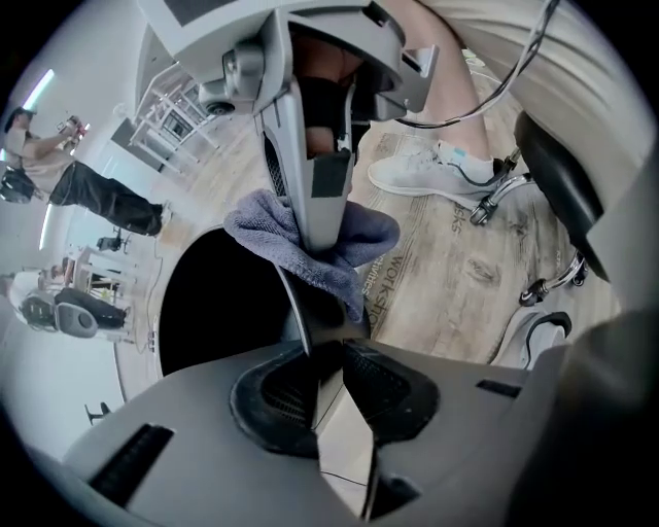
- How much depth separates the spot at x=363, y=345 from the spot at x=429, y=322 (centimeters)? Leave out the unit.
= 16.4
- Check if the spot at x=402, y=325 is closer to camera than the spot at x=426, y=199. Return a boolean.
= True
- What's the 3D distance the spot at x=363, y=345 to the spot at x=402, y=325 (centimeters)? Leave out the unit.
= 22.4
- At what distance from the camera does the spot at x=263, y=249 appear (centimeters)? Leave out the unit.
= 9.2
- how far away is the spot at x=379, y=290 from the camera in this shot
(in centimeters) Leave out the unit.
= 30.3
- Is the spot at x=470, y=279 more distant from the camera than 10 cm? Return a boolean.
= True
